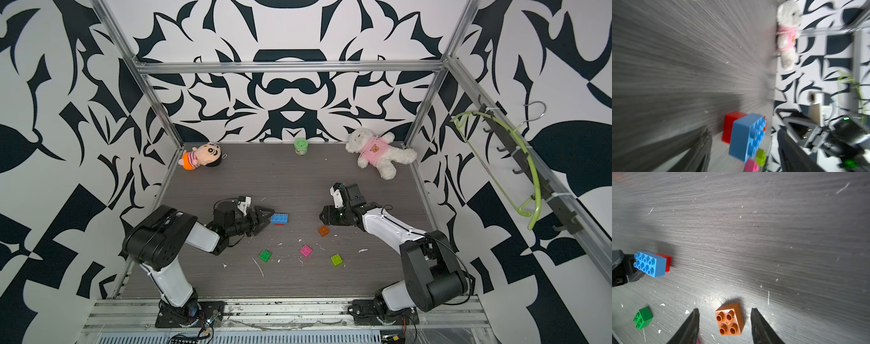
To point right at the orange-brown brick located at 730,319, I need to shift 2 mm right and 41 mm down.
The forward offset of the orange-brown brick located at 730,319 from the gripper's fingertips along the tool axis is 21 mm.
